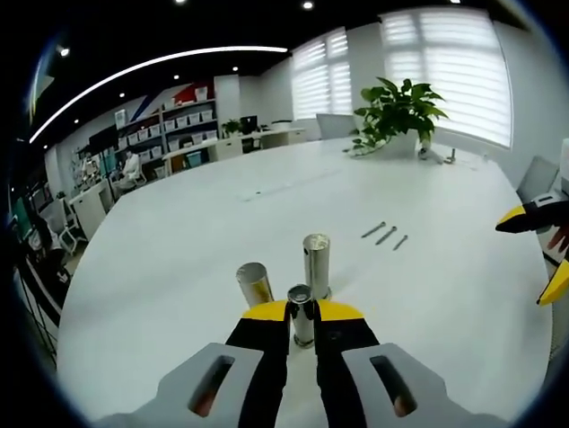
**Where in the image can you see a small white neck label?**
no small white neck label visible

